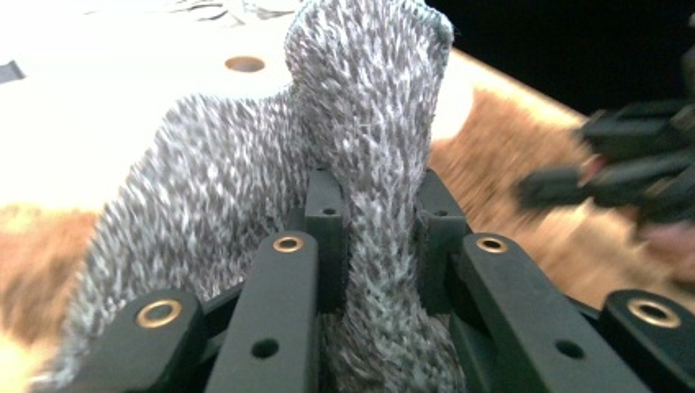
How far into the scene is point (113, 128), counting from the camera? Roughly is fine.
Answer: 32 cm.
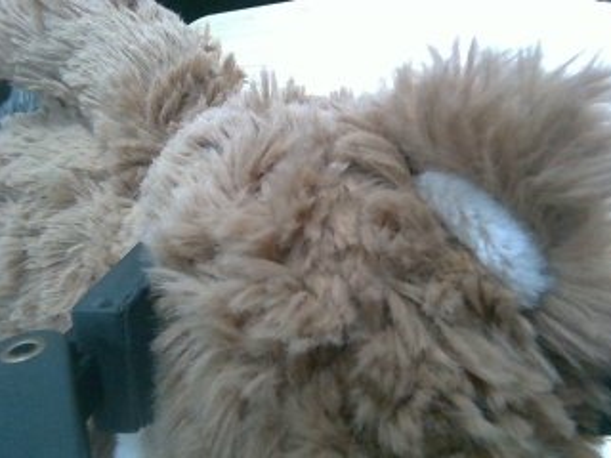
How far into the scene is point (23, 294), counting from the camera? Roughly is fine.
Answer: 14 cm.
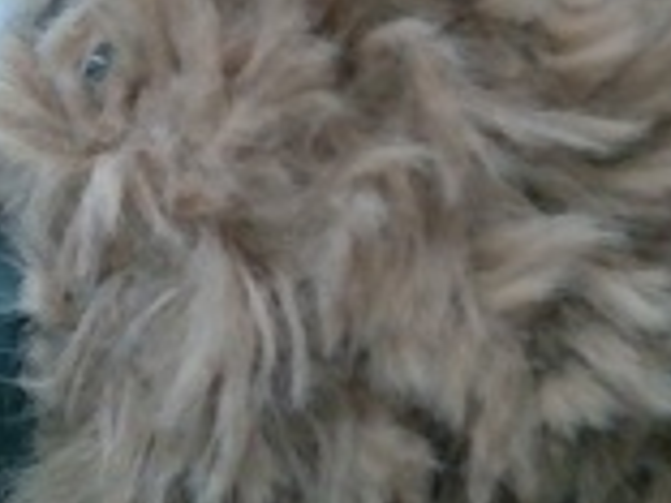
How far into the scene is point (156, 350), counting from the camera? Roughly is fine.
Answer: 7 cm.
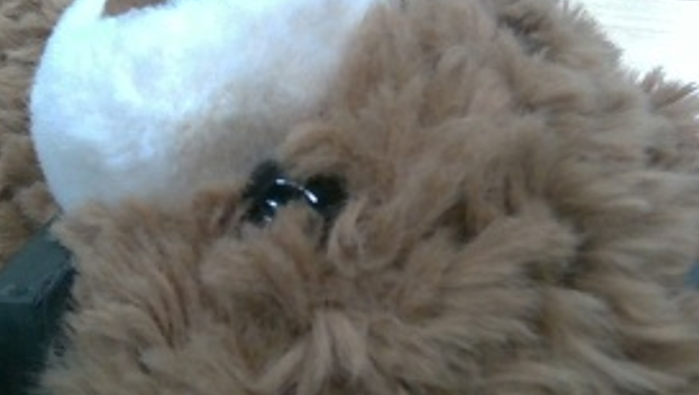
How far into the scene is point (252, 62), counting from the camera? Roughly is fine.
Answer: 7 cm.
